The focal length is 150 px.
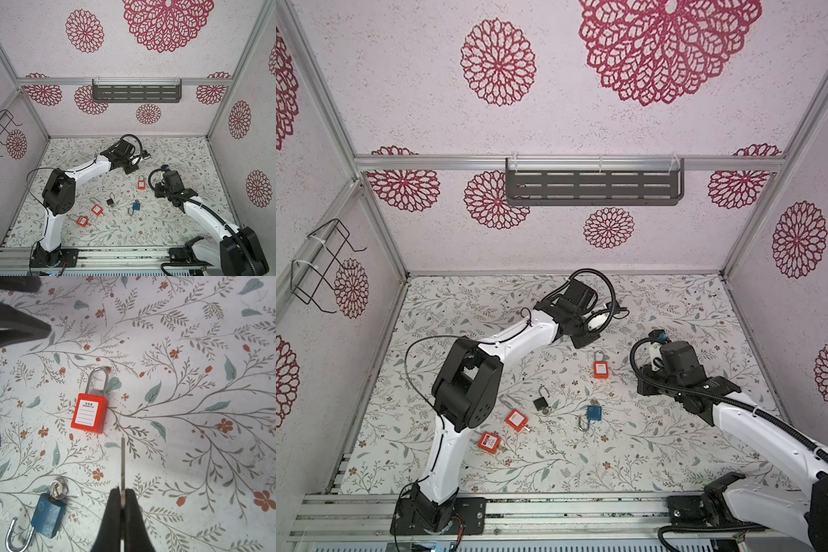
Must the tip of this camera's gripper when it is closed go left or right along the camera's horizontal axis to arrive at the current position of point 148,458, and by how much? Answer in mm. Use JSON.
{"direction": "right", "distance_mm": 23}

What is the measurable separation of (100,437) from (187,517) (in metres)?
0.131

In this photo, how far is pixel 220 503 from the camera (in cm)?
17.5

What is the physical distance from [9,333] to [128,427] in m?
0.153

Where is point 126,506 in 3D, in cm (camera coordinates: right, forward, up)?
(-0.6, 8.0, -4.4)

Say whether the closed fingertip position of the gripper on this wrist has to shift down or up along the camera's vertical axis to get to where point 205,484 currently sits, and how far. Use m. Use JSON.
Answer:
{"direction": "down", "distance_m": 0.024}

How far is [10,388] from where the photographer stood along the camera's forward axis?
0.811ft

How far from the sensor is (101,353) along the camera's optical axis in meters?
0.234

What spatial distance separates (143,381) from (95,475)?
0.133 metres

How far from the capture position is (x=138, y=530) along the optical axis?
0.065m

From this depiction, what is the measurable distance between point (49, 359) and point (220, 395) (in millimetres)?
262

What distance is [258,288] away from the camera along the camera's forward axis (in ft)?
0.714

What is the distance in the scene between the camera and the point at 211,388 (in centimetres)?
20.0

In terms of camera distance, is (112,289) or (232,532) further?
(112,289)

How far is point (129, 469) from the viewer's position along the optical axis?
0.194 metres

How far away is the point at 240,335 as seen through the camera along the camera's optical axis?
20.8 centimetres

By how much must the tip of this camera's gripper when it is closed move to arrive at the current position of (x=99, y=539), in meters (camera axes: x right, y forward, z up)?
(-0.005, -0.035, 0.002)

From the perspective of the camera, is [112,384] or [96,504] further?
[112,384]

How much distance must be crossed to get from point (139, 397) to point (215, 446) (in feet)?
0.342

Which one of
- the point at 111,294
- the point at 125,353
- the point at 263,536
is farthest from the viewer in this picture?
the point at 111,294

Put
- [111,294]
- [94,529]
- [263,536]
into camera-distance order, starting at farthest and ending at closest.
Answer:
1. [111,294]
2. [94,529]
3. [263,536]

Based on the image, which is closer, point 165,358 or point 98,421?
point 98,421

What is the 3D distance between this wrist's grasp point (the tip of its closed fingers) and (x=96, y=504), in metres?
0.119

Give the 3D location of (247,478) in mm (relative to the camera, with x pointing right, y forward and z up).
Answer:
(113, 176, -63)

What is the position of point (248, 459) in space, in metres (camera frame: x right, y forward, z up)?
(0.117, 0.180, -0.045)

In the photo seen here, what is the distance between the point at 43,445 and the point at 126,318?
0.728ft

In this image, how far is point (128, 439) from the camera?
7.93 inches
